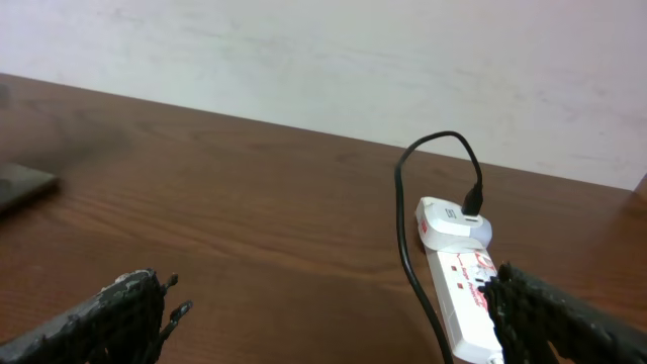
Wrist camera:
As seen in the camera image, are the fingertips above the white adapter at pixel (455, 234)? no
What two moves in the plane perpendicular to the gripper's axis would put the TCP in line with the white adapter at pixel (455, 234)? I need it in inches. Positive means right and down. 5.5, 4.8
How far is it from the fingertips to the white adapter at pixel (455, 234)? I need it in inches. 11.3
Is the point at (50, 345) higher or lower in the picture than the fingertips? lower
